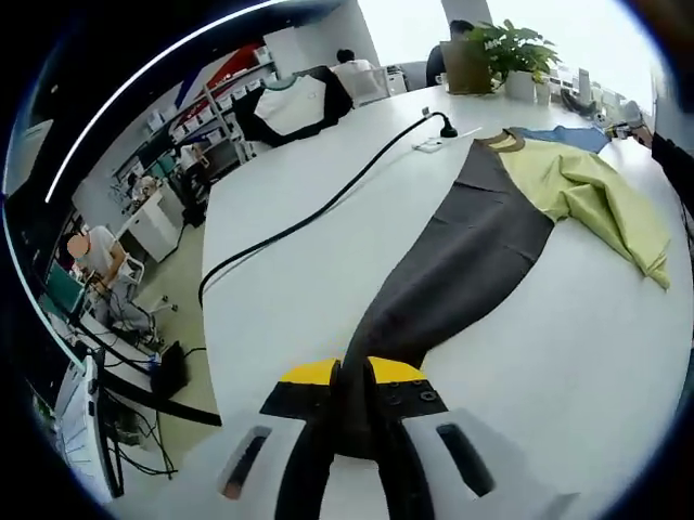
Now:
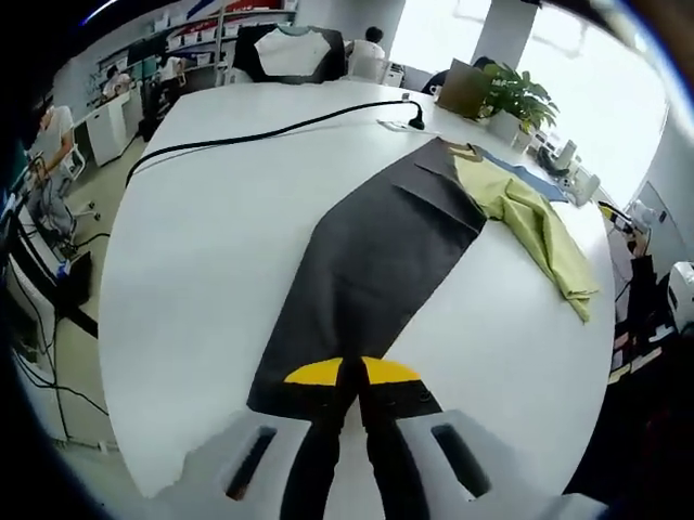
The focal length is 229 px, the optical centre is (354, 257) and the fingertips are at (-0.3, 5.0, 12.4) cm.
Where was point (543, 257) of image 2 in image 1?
[618, 239]
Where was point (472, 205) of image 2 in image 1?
[539, 216]
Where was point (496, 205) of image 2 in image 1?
[560, 203]
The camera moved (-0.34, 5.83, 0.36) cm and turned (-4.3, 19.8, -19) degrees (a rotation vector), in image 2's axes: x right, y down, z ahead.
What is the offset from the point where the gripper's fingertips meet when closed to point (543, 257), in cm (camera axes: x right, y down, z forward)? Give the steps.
In image 1: (618, 239)
Lens distortion: too large to triangulate
Estimated depth ≈ 21.8 cm
Right of the camera ≈ 24.3 cm
Down from the camera ≈ 0.0 cm
Offset = (right, down, depth) − fingertips = (24.3, 0.0, 21.8) − (-0.3, 5.0, 12.4) = (24.6, -5.0, 9.4) cm
Between the fingers? no
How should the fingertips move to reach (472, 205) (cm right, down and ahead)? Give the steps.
In image 1: (539, 216)
Lens distortion: too large to triangulate
Estimated depth ≈ 24.9 cm
Right of the camera ≈ 14.5 cm
Down from the camera ≈ -6.4 cm
Offset = (right, down, depth) − fingertips = (14.5, -6.4, 24.9) − (-0.3, 5.0, 12.4) = (14.8, -11.4, 12.5) cm
Between the fingers? no
